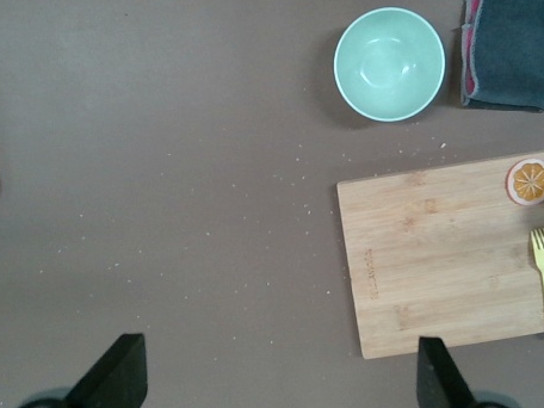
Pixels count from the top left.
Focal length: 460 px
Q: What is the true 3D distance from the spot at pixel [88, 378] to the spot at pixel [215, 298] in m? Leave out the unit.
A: 0.50
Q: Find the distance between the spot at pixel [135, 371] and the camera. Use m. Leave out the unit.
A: 0.15
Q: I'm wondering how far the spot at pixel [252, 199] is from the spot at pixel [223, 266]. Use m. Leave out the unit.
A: 0.10
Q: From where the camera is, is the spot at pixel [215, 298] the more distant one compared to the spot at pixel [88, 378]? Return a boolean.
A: True
